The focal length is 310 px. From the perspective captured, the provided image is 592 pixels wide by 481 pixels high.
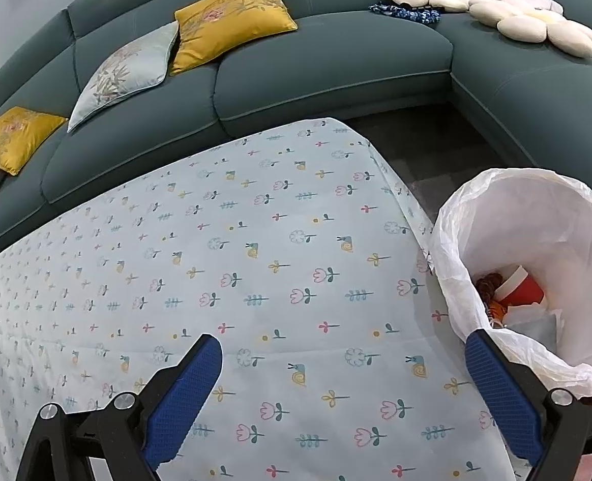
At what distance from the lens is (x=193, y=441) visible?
0.223m

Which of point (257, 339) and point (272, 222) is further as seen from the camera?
point (272, 222)

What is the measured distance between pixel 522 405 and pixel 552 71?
825 mm

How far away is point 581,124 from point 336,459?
2.222ft

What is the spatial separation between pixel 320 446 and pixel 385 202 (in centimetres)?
24.7

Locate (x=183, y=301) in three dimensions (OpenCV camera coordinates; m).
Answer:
(-0.120, 0.063, 0.312)

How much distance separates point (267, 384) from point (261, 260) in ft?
0.411

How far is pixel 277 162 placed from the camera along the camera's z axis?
0.406 metres

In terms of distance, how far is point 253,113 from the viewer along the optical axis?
2.557ft

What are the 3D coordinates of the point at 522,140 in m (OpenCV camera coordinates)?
(0.469, -0.217, 0.510)

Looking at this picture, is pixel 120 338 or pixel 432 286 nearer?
pixel 432 286

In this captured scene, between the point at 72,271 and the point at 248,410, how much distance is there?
13.94 inches

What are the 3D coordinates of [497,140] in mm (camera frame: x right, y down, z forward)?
(496, -258, 641)

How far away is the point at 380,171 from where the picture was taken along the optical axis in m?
0.359

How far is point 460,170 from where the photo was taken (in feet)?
2.947

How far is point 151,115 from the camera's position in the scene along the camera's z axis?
0.773 m

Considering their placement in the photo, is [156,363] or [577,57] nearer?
[156,363]

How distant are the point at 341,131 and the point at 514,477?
0.448 metres

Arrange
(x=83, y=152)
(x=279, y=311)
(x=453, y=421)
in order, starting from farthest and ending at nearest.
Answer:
(x=83, y=152) > (x=279, y=311) > (x=453, y=421)

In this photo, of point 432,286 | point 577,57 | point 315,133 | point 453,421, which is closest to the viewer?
point 453,421

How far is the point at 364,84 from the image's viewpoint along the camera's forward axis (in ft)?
2.475

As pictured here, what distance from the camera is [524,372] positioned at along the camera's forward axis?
66mm

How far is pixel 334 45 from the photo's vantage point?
2.407 ft
